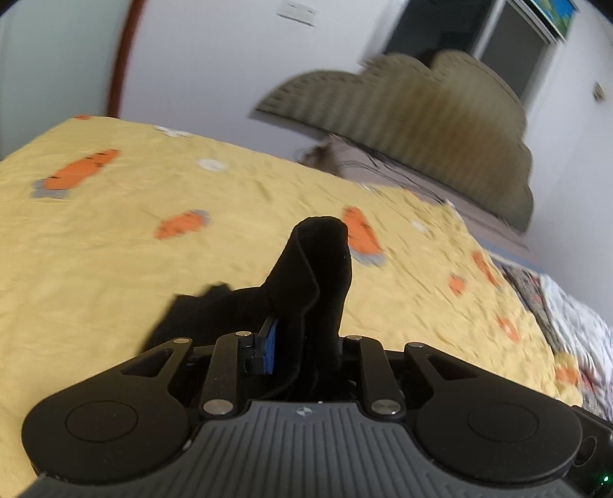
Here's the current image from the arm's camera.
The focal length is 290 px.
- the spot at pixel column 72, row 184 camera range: 36 centimetres
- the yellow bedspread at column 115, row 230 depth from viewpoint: 34 centimetres
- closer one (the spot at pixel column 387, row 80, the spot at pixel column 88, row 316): the spot at pixel column 88, row 316
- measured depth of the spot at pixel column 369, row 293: 45 centimetres
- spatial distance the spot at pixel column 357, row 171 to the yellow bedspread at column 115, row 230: 89 centimetres
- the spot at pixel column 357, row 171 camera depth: 104 centimetres
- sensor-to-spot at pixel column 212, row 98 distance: 116 centimetres
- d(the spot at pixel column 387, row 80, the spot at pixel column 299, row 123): 48 centimetres
